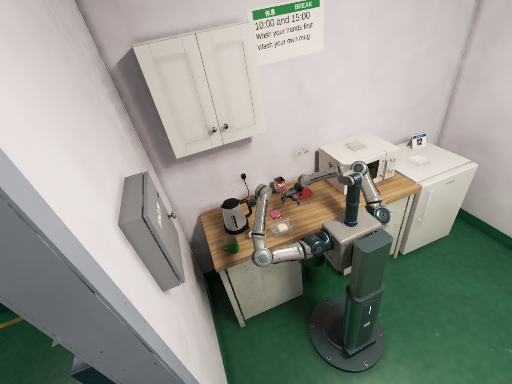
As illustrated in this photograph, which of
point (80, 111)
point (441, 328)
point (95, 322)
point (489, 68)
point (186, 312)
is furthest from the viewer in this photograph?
point (489, 68)

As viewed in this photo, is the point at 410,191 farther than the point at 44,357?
No

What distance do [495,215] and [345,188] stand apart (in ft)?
5.27

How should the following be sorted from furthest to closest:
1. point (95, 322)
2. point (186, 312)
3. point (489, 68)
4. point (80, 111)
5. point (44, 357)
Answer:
1. point (44, 357)
2. point (489, 68)
3. point (186, 312)
4. point (80, 111)
5. point (95, 322)

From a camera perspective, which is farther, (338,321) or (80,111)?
(338,321)

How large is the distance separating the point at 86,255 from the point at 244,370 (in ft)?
5.91

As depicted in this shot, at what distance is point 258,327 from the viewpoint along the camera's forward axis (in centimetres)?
207.6

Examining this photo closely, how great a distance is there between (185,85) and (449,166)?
2069 mm

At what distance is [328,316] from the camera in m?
1.92

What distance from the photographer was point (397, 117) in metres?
2.25

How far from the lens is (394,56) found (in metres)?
1.91

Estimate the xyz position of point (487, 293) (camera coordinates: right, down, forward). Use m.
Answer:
(1.851, 0.812, 2.010)

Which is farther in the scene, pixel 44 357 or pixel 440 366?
pixel 44 357

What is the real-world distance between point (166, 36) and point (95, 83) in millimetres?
543

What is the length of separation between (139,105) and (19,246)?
4.201ft

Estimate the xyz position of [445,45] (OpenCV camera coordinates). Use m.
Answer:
(1.523, -1.177, 2.019)

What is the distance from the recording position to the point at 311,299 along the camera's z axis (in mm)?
2196

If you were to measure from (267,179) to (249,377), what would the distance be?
1.48 m

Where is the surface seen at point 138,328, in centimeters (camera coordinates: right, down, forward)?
(-29.5, 34.3, 63.1)

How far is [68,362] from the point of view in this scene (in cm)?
209.0

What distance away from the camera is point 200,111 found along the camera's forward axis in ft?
4.68

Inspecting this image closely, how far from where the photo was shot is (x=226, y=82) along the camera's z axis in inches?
54.81

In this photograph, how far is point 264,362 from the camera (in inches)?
73.54
